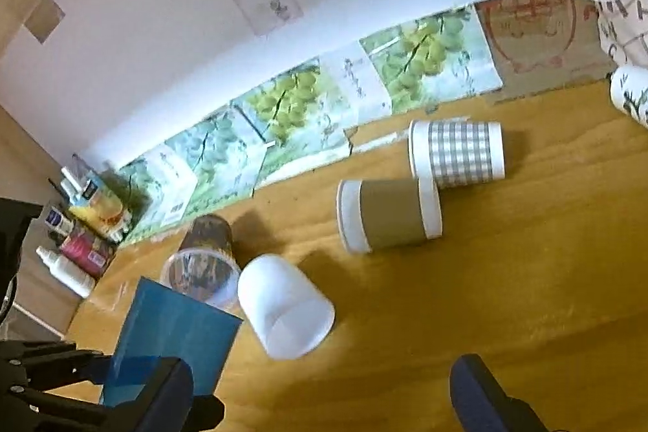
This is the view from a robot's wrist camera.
Need to know the nearer one: the blue cup near x=167, y=323 or the white cup near x=290, y=315.
1: the blue cup 2: the white cup

1: the blue cup

The brown-sleeved paper cup near x=379, y=213: how wide?
1: 56 millimetres 2: 90 millimetres 3: 228 millimetres 4: 143 millimetres

1: 56 millimetres

What is the length of the brown-sleeved paper cup near x=379, y=213 at its widest or tallest, whichever is longer?
1: 47 millimetres 2: 85 millimetres

2: 85 millimetres

